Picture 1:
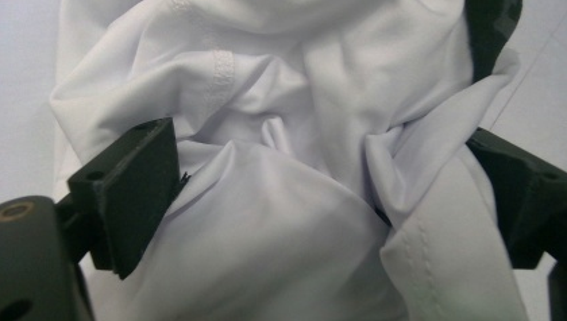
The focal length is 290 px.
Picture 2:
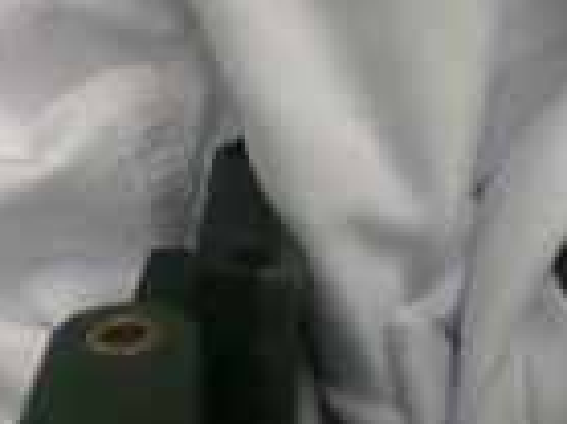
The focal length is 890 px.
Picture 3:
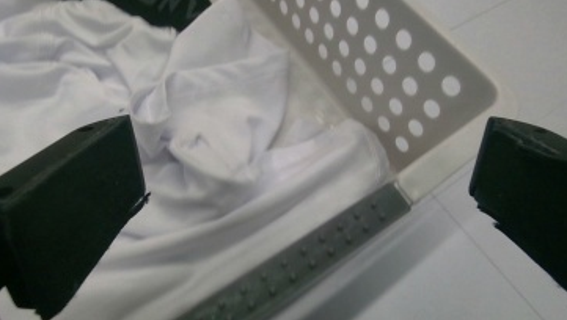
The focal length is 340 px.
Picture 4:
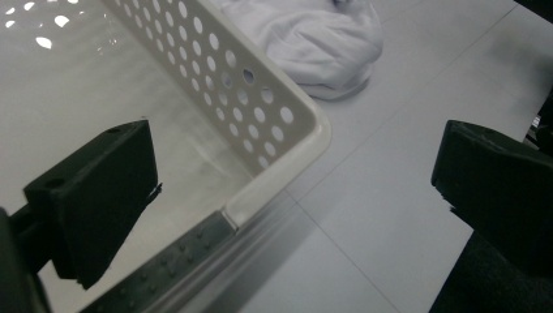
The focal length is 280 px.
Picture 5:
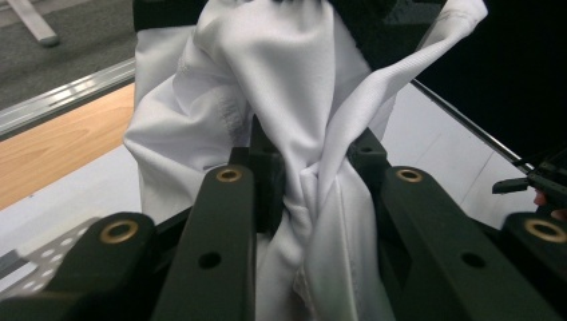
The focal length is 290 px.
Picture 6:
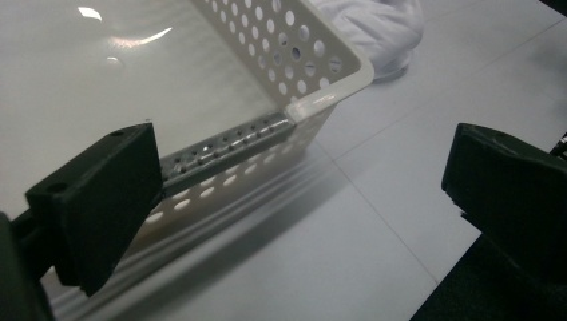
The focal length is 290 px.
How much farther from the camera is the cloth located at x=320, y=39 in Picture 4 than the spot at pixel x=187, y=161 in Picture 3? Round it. 10 centimeters
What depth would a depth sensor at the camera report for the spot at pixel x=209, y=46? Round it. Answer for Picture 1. 9 centimeters
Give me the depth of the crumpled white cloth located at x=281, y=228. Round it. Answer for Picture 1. 6 centimeters
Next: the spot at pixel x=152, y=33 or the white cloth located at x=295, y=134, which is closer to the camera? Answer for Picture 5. the white cloth located at x=295, y=134
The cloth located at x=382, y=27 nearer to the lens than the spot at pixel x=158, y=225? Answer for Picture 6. no
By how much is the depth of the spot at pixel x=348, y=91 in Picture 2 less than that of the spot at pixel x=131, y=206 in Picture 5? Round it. 25 centimeters
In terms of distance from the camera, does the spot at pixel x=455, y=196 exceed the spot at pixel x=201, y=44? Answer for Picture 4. no
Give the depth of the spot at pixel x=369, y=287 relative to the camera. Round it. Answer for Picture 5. 8 centimeters
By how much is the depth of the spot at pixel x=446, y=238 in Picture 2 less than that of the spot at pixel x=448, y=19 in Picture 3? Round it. 18 centimeters
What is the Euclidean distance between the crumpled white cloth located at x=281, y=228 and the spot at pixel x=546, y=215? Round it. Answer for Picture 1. 6 centimeters
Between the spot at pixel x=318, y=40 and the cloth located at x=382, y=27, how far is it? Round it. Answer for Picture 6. 12 centimeters
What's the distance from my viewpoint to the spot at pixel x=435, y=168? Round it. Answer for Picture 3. 11 centimeters
